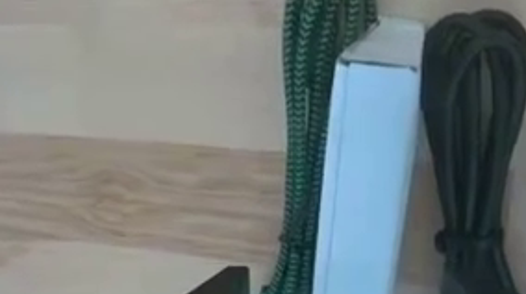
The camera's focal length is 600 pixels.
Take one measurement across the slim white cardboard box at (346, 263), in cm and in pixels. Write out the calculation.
Actual size: about 1.8 cm
Endpoints: (314, 260), (396, 269)
Apparent size = sqrt((396 - 314)^2 + (269 - 260)^2) = 82 px
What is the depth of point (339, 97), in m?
0.118
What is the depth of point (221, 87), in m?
0.215
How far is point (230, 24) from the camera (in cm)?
20.6
